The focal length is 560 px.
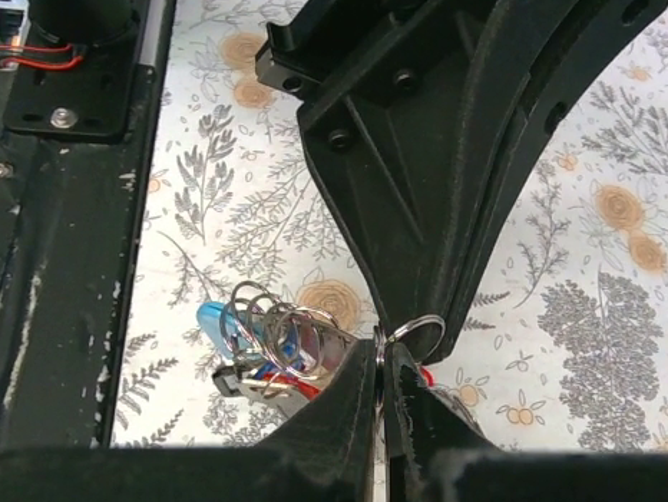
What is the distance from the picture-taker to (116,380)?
1.002 ft

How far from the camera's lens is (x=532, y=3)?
0.423 ft

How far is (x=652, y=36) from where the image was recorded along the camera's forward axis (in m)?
0.510

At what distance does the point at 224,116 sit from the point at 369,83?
0.844ft

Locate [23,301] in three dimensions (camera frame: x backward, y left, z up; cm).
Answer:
(-31.9, 16.9, -2.8)

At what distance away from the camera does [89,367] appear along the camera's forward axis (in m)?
0.306

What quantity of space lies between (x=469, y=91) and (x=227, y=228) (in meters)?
0.243

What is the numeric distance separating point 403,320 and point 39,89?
1.073ft

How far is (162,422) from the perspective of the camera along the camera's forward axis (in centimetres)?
29.6

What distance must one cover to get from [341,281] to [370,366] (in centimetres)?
22.7

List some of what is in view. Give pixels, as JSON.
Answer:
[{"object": "light blue tag", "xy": [217, 324]}]

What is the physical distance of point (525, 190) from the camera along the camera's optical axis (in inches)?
15.82

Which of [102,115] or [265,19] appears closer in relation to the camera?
[102,115]

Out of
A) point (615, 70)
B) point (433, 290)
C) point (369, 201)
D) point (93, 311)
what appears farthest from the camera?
point (615, 70)

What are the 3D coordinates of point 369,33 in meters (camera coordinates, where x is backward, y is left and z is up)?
(-0.160, -0.010, 0.060)

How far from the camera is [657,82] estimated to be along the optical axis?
479 millimetres

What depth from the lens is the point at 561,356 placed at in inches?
13.38

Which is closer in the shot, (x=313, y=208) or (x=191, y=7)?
(x=313, y=208)
